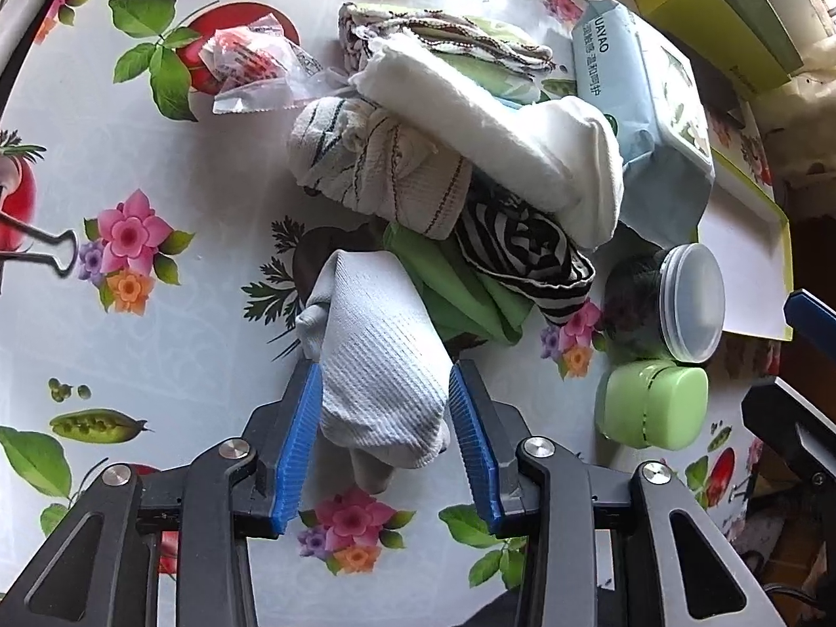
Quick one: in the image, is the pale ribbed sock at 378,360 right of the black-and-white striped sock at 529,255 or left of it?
left
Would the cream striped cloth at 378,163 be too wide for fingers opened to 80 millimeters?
no
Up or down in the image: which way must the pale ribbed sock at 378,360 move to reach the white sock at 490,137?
up
